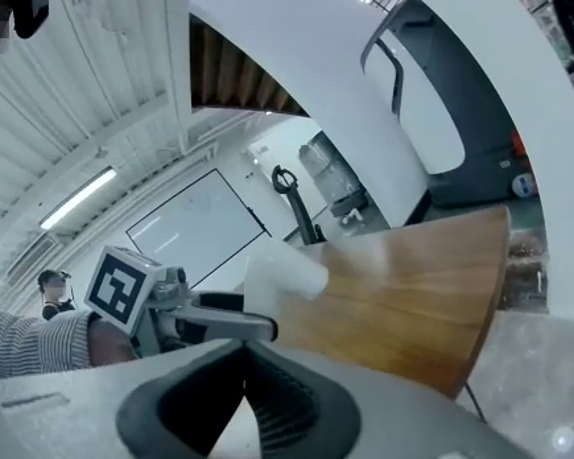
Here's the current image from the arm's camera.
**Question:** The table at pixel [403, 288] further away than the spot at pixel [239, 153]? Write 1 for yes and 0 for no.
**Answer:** 0

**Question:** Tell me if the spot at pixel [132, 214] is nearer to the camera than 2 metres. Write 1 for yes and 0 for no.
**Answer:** 0

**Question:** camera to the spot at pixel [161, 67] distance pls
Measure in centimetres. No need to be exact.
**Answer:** 155

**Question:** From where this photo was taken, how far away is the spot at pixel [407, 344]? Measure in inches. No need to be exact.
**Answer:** 8

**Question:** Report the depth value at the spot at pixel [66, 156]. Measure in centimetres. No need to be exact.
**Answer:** 133

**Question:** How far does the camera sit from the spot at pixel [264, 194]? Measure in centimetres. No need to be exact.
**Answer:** 379

